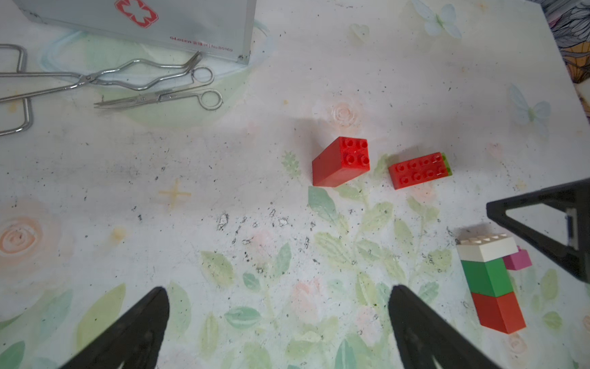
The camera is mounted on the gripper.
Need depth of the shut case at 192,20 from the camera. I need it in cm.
24 cm.

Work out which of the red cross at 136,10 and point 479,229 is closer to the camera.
The red cross at 136,10.

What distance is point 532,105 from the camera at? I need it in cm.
47 cm.

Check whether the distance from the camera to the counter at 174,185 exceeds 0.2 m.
Yes.

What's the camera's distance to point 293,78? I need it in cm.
32 cm.

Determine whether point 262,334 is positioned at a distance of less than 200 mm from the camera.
No.

